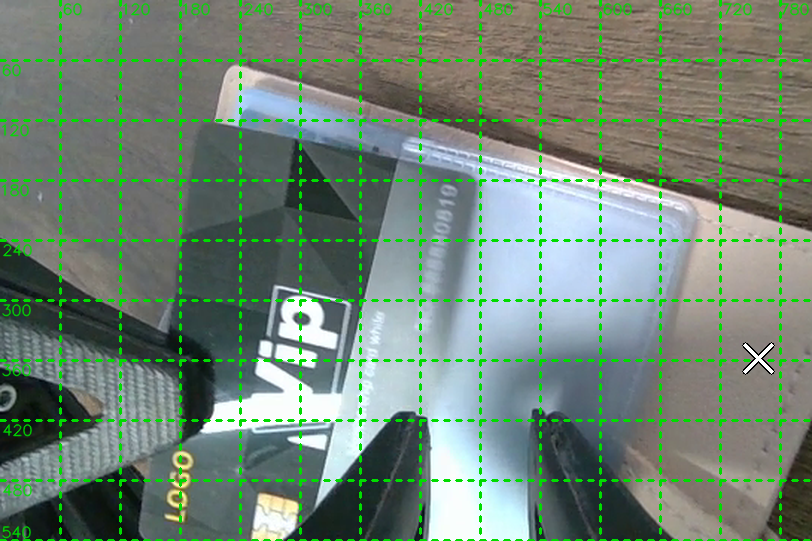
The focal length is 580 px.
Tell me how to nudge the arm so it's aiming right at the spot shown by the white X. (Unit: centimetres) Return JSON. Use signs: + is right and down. {"right_cm": 3.9, "down_cm": -2.1}
